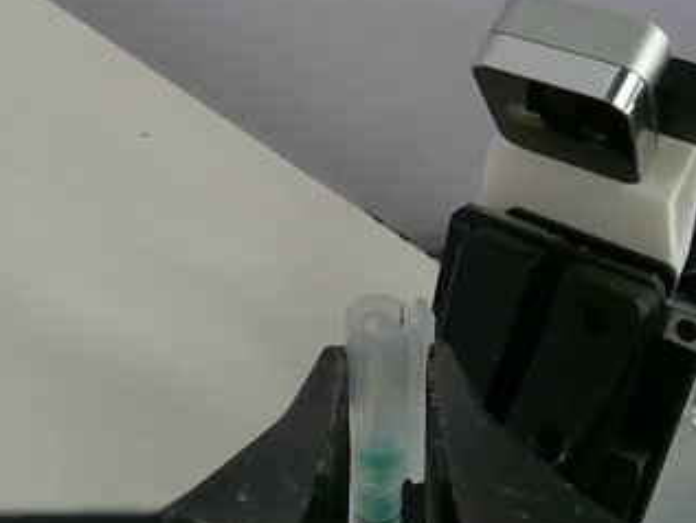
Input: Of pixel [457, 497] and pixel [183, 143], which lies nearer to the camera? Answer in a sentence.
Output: Pixel [457, 497] sits closer.
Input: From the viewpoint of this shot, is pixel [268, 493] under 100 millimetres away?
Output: Yes
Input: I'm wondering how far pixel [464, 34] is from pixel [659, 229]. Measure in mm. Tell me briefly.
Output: ~539 millimetres
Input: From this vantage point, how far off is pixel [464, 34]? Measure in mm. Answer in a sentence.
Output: I'd estimate 721 millimetres.
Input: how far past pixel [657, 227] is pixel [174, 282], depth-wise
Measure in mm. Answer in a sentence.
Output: It's 345 millimetres farther away.
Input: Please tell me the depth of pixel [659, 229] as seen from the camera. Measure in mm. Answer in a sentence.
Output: It's 215 millimetres away.
